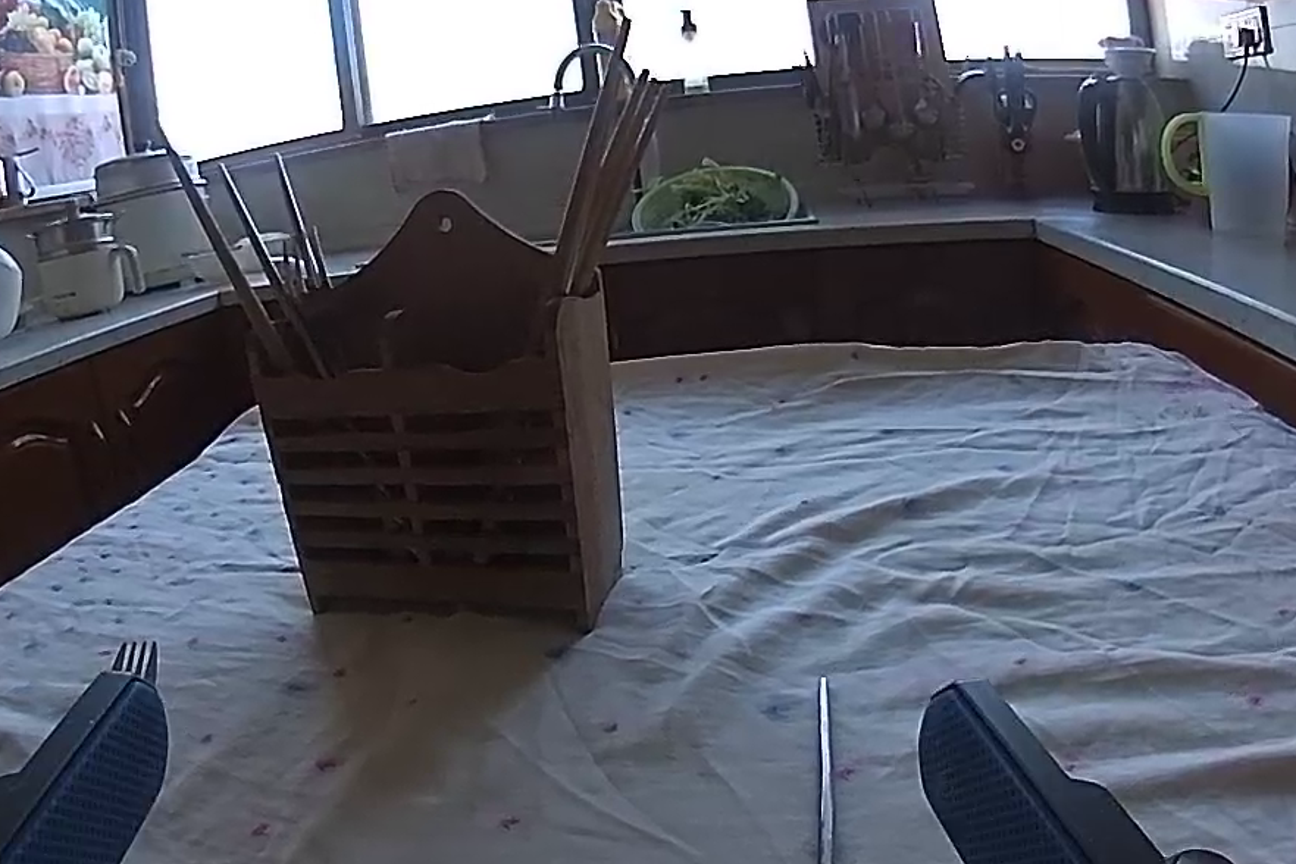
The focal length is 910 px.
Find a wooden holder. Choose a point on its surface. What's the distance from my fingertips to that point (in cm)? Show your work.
Where the fingertips would meet: at (545, 667), depth ≈ 12.9 cm
Wooden holder: at (448, 473), depth ≈ 37.5 cm
Ahead = object depth − fingertip depth = 37.5 − 12.9 = 24.6 cm
Right of the fingertips ≈ -3.8 cm
Down from the fingertips ≈ -1.3 cm
Total distance = √(ahead² + right² + down²) = √(24.6² + (-3.8)² + (-1.3)²) = 24.9 cm
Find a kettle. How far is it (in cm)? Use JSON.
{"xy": [1118, 115], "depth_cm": 116.4}
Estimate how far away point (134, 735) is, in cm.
9.6
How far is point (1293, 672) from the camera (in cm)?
23.3
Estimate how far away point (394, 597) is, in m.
0.406
